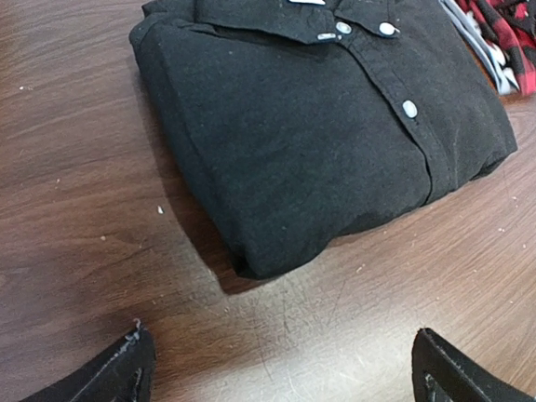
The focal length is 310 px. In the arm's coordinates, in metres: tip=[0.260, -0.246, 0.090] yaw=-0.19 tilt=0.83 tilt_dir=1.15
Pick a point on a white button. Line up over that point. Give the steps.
White button: pixel (411, 111)
Going straight down, the gripper lands at: (248, 331)
Gap right in the picture ≈ 0.096 m
Gap up in the picture ≈ 0.133 m
Picture right, in the arm's axes = (cos(yaw), sin(yaw)) = (cos(-0.19), sin(-0.19)) = (0.982, -0.189)
Picture up, in the arm's axes = (-sin(yaw), cos(yaw)) = (0.189, 0.982)
Move = gap right × picture right + gap up × picture up = 0.096 × (0.982, -0.189) + 0.133 × (0.189, 0.982) = (0.119, 0.112) m
Goal = tip + move = (0.260, -0.246) + (0.119, 0.112) = (0.379, -0.134) m
Distance to move = √(0.119² + 0.112²) = 0.163 m
Already lined up (within 0.02 m)? 0.163 ≥ 0.02, so no
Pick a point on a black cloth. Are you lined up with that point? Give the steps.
Black cloth: pixel (300, 146)
Going straight down, the gripper lands at: (248, 331)
Gap right in the picture ≈ 0.016 m
Gap up in the picture ≈ 0.092 m
Picture right, in the arm's axes = (cos(yaw), sin(yaw)) = (cos(-0.19), sin(-0.19)) = (0.982, -0.189)
Picture up, in the arm's axes = (-sin(yaw), cos(yaw)) = (0.189, 0.982)
Move = gap right × picture right + gap up × picture up = 0.016 × (0.982, -0.189) + 0.092 × (0.189, 0.982) = (0.033, 0.087) m
Goal = tip + move = (0.260, -0.246) + (0.033, 0.087) = (0.293, -0.159) m
Distance to move = √(0.033² + 0.087²) = 0.093 m
Lined up (within 0.02 m)? 0.093 ≥ 0.02, so no
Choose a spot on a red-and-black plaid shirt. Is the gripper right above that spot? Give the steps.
Red-and-black plaid shirt: pixel (516, 20)
Going straight down, the gripper lands at: (248, 331)
Gap right in the picture ≈ 0.311 m
Gap up in the picture ≈ 0.321 m
Picture right, in the arm's axes = (cos(yaw), sin(yaw)) = (cos(-0.19), sin(-0.19)) = (0.982, -0.189)
Picture up, in the arm's axes = (-sin(yaw), cos(yaw)) = (0.189, 0.982)
Move = gap right × picture right + gap up × picture up = 0.311 × (0.982, -0.189) + 0.321 × (0.189, 0.982) = (0.366, 0.256) m
Goal = tip + move = (0.260, -0.246) + (0.366, 0.256) = (0.626, 0.010) m
Distance to move = √(0.366² + 0.256²) = 0.447 m
Lined up (within 0.02 m)? 0.447 ≥ 0.02, so no
